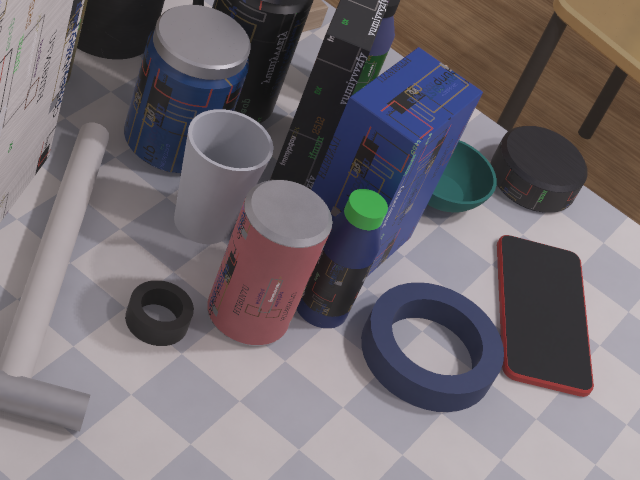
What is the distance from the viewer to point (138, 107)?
3.856ft

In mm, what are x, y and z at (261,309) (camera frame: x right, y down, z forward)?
(-43, 51, 1068)

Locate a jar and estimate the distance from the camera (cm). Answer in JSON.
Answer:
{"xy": [184, 80], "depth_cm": 113.1}

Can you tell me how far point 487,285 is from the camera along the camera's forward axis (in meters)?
1.23

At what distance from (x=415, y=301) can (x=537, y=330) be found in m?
0.11

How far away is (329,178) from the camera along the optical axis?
1119 mm

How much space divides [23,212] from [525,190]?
1.470ft

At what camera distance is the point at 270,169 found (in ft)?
4.08

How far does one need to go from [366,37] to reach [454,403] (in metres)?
0.29

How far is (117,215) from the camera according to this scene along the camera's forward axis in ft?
3.79

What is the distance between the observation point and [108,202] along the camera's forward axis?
3.811ft

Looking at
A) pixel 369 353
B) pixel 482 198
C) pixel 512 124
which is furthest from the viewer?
pixel 512 124

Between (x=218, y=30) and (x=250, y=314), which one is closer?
(x=250, y=314)

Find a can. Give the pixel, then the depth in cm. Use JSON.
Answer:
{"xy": [539, 169], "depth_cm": 129.7}

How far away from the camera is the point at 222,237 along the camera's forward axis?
116.4 centimetres

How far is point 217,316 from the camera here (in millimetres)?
1094

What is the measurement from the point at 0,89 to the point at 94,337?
0.691 feet

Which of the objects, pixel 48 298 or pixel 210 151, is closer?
pixel 48 298

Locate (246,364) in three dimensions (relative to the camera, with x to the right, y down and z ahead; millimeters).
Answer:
(-56, 94, 1090)
